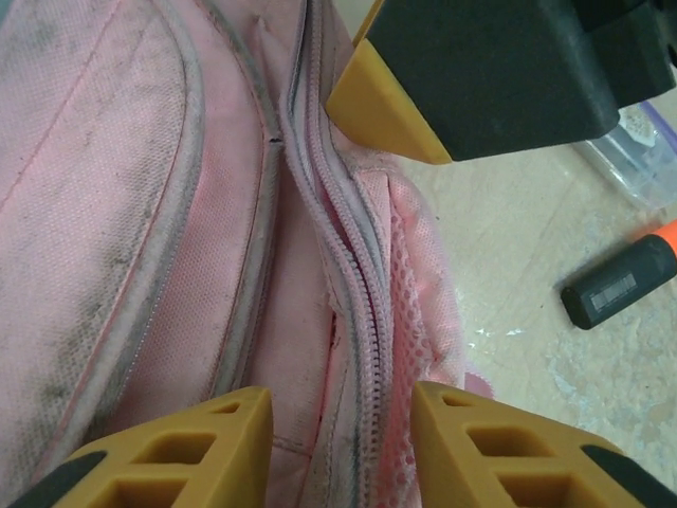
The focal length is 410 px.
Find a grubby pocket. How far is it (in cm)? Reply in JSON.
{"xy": [95, 211], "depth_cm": 8.9}
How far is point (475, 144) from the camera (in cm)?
9.6
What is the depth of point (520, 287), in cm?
20.5
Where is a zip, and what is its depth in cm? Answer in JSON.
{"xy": [354, 265], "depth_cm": 10.2}
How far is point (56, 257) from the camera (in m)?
0.09
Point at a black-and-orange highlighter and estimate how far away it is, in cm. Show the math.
Position in the image: (622, 276)
Opposite edges: (613, 254), (640, 298)
Size in the image = sqrt((640 - 613)**2 + (298 - 254)**2) = 52 px
True size ~ 2.6 cm
Distance = focal length * true size / size in the image = 410 * 2.6 / 52 = 20.5 cm
